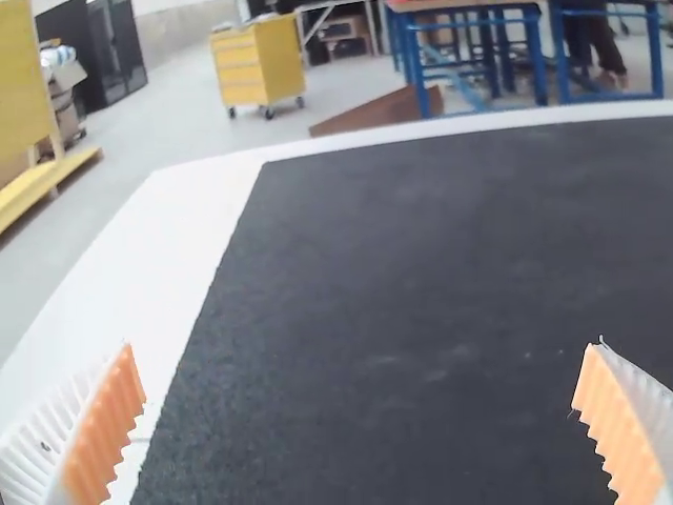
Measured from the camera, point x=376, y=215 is 68 cm away.
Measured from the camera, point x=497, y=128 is 94 cm away.
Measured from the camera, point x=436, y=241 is 60 cm away.
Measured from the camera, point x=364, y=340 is 47 cm away.
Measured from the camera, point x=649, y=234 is 54 cm away.
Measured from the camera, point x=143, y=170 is 357 cm away.
